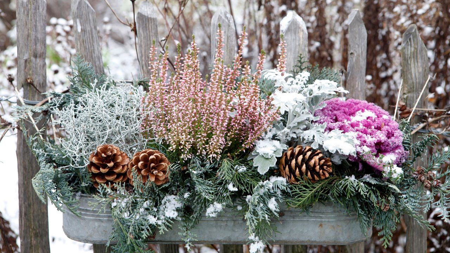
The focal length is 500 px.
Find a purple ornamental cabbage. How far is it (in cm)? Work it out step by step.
Location: (366, 130)
Endpoints: (325, 102), (405, 158)
Apparent size = sqrt((405 - 325)^2 + (158 - 102)^2) = 98 px
True size: about 18.3 cm
Depth = focal length * true size / apparent size = 500 * 18.3 / 98 = 93.4 cm
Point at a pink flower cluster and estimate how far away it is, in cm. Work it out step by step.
Location: (206, 104)
Endpoints: (142, 98), (275, 109)
Apparent size = sqrt((275 - 142)^2 + (109 - 98)^2) = 133 px
True size: about 24.6 cm
Depth = focal length * true size / apparent size = 500 * 24.6 / 133 = 92.5 cm
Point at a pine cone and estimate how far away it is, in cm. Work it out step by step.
Location: (304, 164)
Endpoints: (279, 163), (330, 166)
Apparent size = sqrt((330 - 279)^2 + (166 - 163)^2) = 51 px
True size: about 9.3 cm
Depth = focal length * true size / apparent size = 500 * 9.3 / 51 = 91.2 cm
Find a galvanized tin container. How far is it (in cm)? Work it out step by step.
Location: (229, 226)
Endpoints: (62, 226), (371, 231)
Apparent size = sqrt((371 - 62)^2 + (231 - 226)^2) = 309 px
True size: about 58.3 cm
Depth = focal length * true size / apparent size = 500 * 58.3 / 309 = 94.3 cm
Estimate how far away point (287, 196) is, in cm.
92.1
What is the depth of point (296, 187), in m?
0.908
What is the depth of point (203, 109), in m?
0.927
